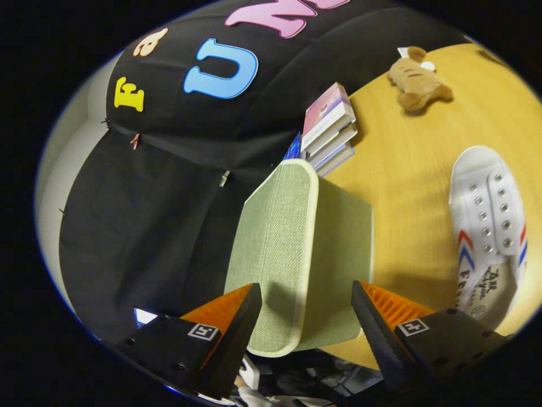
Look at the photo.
depth from camera for pixel column 336, row 285
Measure in cm.

~19.0 cm.

Distance of pixel column 372, row 111 from the lens (cm)?

~38.9 cm.

How far is pixel column 234, row 297 to pixel column 336, row 285 (cm)?

~13.1 cm.

Compute the depth of pixel column 340, row 204 in camera coordinates. Measure in cm.

~23.3 cm.

Estimate how far from the lens pixel column 192, row 325 is. Measure in cm.

~6.9 cm.

How far from pixel column 192, row 325 is pixel column 340, row 204 (cm)?

~22.4 cm.

